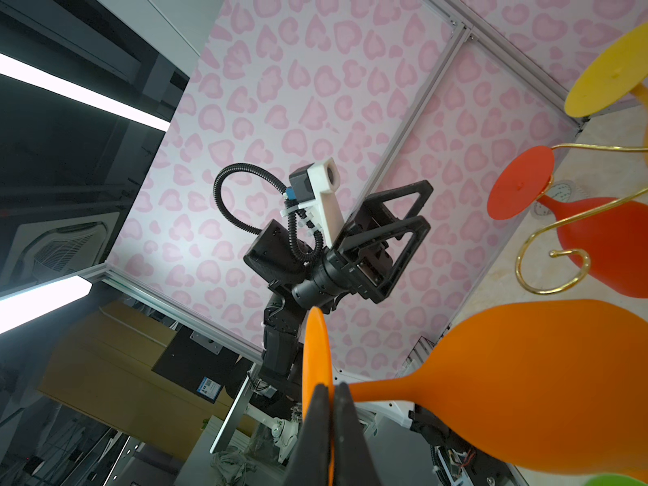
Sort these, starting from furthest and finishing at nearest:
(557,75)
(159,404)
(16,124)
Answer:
(159,404) → (16,124) → (557,75)

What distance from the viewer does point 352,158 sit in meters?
0.77

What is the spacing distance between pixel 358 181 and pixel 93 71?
9.253ft

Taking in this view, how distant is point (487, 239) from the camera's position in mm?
811

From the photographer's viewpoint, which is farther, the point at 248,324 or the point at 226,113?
the point at 248,324

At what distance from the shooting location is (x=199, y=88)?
72.8cm

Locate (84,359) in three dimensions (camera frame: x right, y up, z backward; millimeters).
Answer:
(-2370, -1078, -2725)

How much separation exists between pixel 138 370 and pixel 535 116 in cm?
356.5

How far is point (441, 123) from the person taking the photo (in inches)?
29.58

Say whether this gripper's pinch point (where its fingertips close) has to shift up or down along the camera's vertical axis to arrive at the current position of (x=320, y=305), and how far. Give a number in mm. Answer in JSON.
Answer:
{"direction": "down", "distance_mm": 27}

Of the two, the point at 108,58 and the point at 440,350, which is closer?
the point at 440,350

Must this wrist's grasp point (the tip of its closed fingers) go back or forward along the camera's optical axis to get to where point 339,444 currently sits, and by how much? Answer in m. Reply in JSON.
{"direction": "back", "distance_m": 0.027}

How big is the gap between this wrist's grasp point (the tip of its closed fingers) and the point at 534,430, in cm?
9.6

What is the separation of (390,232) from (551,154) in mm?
160

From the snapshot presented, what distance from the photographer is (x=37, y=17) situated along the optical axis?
1712mm

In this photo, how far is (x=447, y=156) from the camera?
0.77 m

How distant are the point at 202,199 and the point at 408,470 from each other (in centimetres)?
84.4

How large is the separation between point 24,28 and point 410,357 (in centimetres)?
293.4

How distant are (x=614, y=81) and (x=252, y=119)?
2.311ft

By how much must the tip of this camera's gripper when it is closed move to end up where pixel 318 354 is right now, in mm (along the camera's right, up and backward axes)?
(-2, 10, -12)

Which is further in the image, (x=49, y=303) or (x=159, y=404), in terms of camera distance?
(x=159, y=404)

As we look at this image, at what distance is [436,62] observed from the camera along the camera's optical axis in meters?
0.72

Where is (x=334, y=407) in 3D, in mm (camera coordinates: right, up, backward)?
(3, -46, -81)

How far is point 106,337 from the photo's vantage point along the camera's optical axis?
2.83 meters

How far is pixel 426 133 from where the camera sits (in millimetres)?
756

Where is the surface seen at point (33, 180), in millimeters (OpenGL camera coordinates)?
(-2578, 527, -2465)

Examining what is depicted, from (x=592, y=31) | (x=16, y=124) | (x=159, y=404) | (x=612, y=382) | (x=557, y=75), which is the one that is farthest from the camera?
(x=159, y=404)
